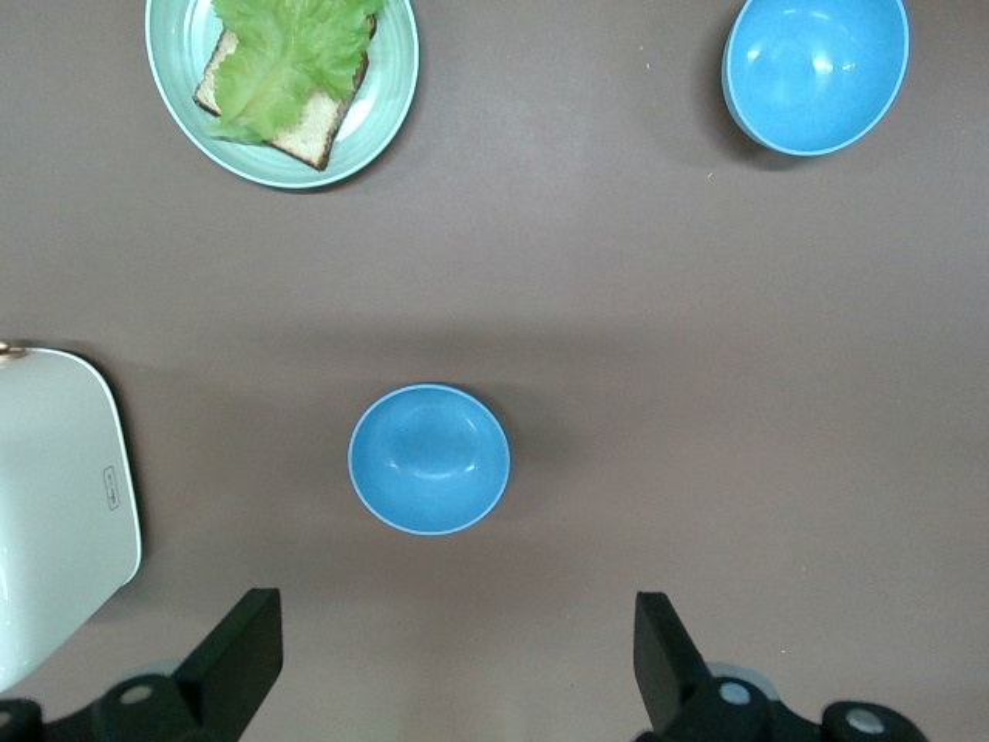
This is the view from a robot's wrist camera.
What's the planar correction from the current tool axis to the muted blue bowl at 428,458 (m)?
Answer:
Shift 0.054 meters left and 0.043 meters down.
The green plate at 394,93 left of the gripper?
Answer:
Yep.
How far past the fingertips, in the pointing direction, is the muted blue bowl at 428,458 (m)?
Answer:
Around 0.372 meters forward.
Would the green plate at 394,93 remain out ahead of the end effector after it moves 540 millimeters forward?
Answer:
Nope.
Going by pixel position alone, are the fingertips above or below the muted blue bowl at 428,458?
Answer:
The fingertips appear below the muted blue bowl at 428,458 in the image.
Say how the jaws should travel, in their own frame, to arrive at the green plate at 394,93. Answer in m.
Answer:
Move the gripper 0.071 meters left, 0.254 meters up and 0.318 meters forward.
